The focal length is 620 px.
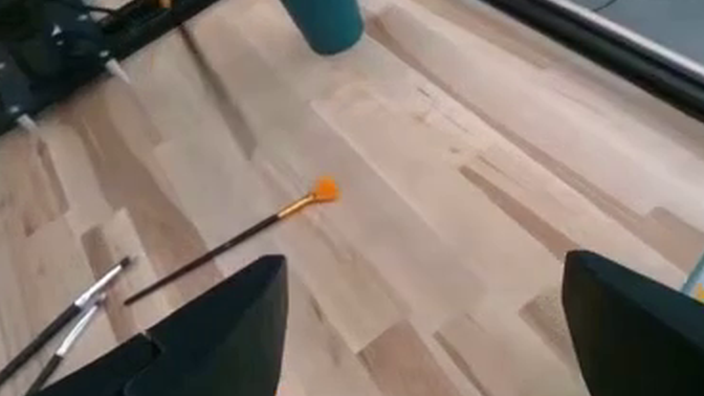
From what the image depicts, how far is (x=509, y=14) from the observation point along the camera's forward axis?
1.732 feet

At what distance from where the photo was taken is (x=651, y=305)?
0.081 metres

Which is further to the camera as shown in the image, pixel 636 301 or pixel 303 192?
pixel 303 192

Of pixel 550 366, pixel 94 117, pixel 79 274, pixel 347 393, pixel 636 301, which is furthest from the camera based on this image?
pixel 94 117

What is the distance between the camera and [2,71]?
0.698 metres

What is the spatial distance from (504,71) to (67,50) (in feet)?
1.507

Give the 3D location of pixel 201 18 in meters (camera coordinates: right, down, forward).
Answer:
(-0.167, -0.201, 0.690)

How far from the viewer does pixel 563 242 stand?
0.385 metres

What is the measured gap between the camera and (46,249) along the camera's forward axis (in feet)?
1.754

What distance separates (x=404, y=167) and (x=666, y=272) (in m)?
0.193

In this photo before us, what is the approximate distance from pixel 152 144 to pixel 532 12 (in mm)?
360

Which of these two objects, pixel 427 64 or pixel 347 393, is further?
pixel 427 64

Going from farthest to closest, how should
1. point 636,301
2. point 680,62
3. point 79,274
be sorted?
point 79,274, point 680,62, point 636,301

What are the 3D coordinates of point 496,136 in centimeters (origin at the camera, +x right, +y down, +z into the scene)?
(10.7, -4.5, 45.3)

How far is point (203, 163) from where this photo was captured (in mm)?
538

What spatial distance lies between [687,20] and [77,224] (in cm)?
163.7

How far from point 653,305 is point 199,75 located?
0.590 metres

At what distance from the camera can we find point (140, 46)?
0.692 meters

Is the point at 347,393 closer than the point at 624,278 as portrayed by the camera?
No

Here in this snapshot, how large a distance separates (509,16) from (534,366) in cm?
31.4

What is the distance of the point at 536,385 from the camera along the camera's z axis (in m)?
0.338

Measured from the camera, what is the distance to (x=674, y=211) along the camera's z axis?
37.2 centimetres

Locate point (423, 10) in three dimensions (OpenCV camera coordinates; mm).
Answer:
(68, -177, 574)
